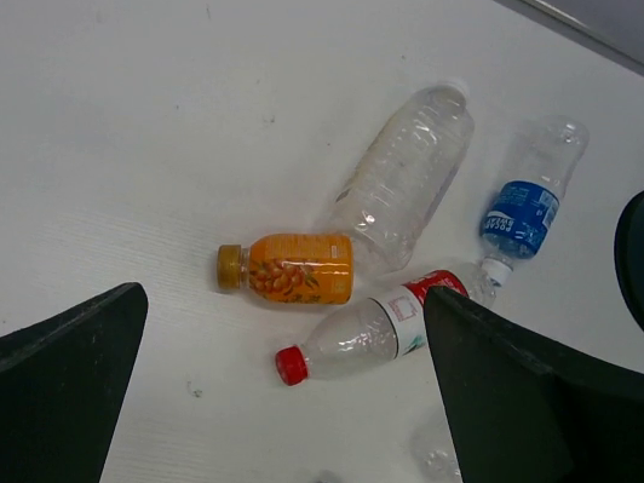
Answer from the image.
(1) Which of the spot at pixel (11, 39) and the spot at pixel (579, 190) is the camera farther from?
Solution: My answer is the spot at pixel (579, 190).
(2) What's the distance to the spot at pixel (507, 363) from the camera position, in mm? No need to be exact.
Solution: Roughly 90 mm from the viewpoint.
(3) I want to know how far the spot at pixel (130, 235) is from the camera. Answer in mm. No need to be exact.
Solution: Its depth is about 415 mm.
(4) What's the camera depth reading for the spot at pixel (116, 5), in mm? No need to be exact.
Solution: Looks like 450 mm.
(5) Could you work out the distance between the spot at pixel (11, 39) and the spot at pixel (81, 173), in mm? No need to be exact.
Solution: Approximately 140 mm.
